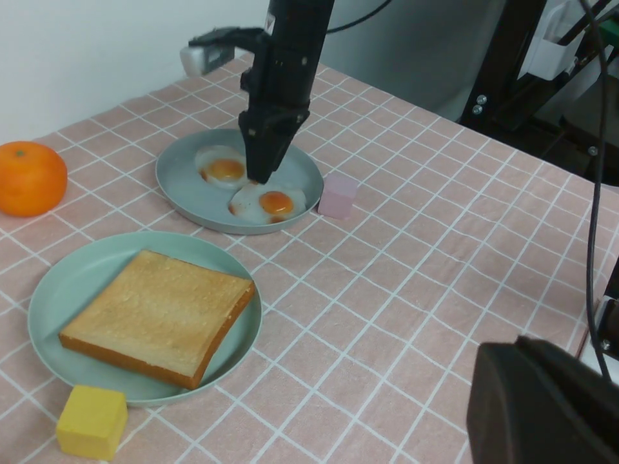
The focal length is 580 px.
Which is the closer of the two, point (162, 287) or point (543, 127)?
point (162, 287)

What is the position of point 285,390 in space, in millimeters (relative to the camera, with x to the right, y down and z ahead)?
(-21, 139, 507)

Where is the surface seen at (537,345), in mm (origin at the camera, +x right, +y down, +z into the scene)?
(43, 22, 113)

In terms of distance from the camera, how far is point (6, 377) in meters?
0.453

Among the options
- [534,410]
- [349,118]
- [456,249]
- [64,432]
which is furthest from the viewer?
[349,118]

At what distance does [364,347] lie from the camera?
56.8cm

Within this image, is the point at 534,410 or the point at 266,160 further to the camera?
the point at 266,160

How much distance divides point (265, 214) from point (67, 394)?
0.971 ft

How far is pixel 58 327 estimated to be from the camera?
50.2 cm

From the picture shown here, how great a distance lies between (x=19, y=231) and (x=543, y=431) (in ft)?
1.980

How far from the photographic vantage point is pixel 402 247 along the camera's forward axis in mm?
696

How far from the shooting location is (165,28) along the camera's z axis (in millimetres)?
808

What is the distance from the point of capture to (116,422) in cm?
41.2

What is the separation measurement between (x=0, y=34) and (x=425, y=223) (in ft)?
1.732

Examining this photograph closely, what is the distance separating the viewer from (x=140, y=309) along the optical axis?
1.660 ft

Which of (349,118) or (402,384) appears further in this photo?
(349,118)

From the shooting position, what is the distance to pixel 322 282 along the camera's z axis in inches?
24.75

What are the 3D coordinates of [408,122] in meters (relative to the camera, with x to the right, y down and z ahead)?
(0.160, -0.177, 0.949)

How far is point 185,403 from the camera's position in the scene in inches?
18.66

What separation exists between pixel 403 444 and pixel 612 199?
56.1 cm

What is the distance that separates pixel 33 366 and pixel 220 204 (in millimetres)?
284

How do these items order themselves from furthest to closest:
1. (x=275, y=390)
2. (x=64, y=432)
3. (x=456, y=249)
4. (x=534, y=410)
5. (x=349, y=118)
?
(x=349, y=118) > (x=456, y=249) > (x=275, y=390) > (x=64, y=432) > (x=534, y=410)

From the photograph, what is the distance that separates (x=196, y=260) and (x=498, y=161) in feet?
1.716
